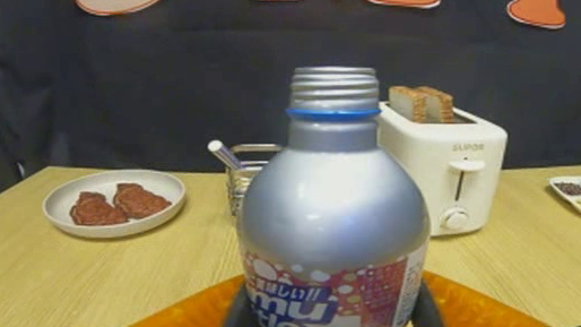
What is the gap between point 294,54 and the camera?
0.624 metres

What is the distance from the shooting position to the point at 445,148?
0.356 metres

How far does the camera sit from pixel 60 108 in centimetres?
70.5

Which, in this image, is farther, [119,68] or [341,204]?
[119,68]

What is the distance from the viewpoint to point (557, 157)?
25.36 inches

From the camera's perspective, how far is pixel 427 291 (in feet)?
0.389

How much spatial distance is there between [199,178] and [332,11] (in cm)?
39.4

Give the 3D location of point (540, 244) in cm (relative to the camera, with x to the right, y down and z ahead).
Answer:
(29.5, 11.6, 36.0)

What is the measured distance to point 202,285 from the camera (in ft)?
1.056

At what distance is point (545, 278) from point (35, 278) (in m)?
0.529

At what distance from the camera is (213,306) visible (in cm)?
11.5

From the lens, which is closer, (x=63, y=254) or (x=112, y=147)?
(x=63, y=254)

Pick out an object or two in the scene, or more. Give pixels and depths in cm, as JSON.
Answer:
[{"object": "bottle", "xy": [332, 237], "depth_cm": 9.3}]

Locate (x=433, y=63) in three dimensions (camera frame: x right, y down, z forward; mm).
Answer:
(254, -204, 606)

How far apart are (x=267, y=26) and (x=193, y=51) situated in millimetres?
144

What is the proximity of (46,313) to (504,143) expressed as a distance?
19.66 inches

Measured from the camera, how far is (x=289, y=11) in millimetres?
595

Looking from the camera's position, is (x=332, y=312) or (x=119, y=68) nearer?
(x=332, y=312)
